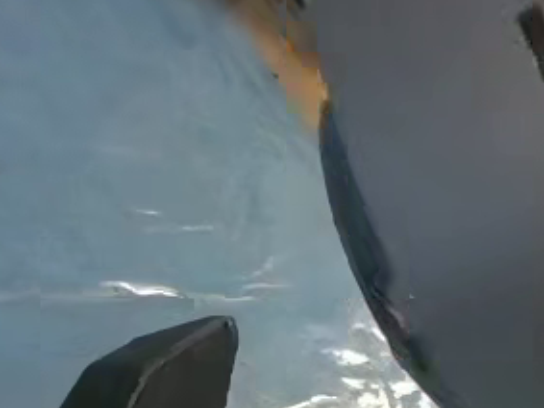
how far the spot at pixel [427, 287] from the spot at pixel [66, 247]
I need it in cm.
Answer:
20.9 cm
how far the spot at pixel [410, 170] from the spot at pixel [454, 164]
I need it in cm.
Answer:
0.6 cm
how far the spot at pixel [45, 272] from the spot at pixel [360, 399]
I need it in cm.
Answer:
17.5 cm
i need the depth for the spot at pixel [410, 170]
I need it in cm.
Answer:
9.5 cm
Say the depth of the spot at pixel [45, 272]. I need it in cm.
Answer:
26.4 cm
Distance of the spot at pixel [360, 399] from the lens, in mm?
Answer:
372 mm
